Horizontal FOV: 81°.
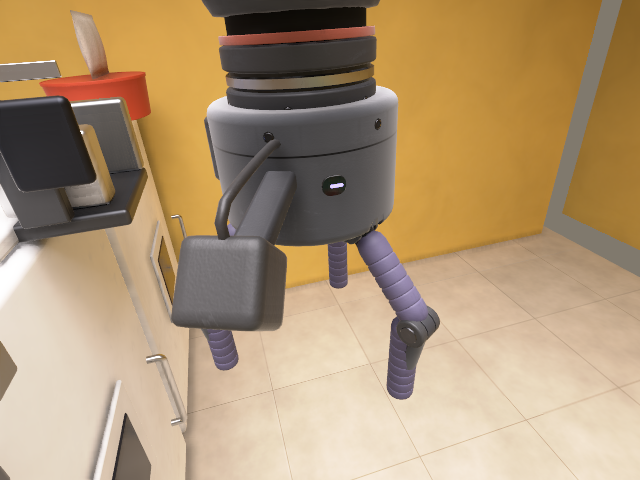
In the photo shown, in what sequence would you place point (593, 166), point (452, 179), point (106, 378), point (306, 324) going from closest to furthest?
point (106, 378), point (306, 324), point (452, 179), point (593, 166)

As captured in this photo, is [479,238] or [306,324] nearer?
[306,324]

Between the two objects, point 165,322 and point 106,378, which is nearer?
point 106,378

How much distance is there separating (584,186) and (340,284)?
307.4 centimetres

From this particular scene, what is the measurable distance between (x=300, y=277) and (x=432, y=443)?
3.751 feet

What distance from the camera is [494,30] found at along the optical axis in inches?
74.03

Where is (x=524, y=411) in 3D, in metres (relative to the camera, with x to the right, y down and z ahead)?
(0.795, 0.667, 1.453)

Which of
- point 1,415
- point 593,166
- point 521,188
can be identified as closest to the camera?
point 1,415

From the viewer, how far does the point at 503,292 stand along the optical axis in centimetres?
209.5

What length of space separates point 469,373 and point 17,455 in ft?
5.176

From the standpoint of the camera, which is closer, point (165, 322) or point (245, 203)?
point (245, 203)

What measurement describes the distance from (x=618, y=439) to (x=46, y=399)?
1735 mm

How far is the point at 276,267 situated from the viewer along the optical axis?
4.02 inches

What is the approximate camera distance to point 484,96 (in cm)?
203.2

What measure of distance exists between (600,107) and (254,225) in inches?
122.86

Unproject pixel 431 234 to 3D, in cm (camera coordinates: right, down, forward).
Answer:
(70.6, -3.5, 236.8)

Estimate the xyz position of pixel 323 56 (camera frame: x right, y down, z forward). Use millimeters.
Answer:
(1, -63, 129)

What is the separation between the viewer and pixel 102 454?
67.4 cm

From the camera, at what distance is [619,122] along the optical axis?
236.4cm

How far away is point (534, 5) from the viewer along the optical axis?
188.0cm

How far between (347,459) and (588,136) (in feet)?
8.594

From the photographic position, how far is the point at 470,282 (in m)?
2.193

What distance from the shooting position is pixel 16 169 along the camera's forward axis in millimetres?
495
